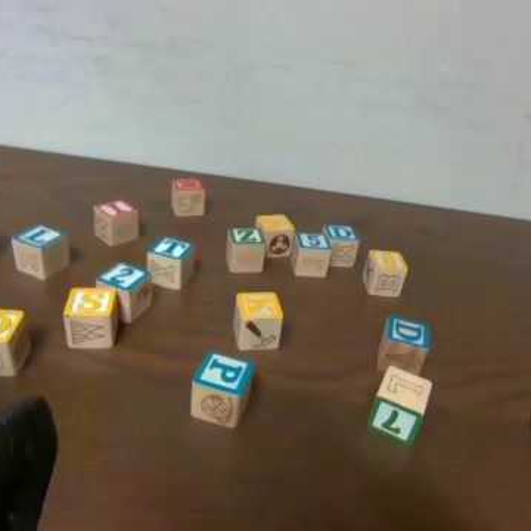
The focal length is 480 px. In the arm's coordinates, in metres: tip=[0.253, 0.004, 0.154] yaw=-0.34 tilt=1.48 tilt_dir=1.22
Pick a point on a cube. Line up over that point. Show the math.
Cube: at (226, 370)
Going straight down, the gripper lands: below the image
Error right in the image ≈ -0.025 m
Error up in the image ≈ 0.152 m
Image right, in the arm's axes = (cos(yaw), sin(yaw)) = (cos(-0.34), sin(-0.34)) = (0.943, -0.333)
Image up, in the arm's axes = (-sin(yaw), cos(yaw)) = (0.333, 0.943)
Move = error right · image right + error up · image up = -0.025 · (0.943, -0.333) + 0.152 · (0.333, 0.943) = (0.027, 0.152) m
Goal = tip + move = (0.253, 0.004) + (0.027, 0.152) = (0.280, 0.156) m
Length of the move = √(0.027² + 0.152²) = 0.154 m
Lined up before the move (within 0.02 m)? 0.154 ≥ 0.02, so no
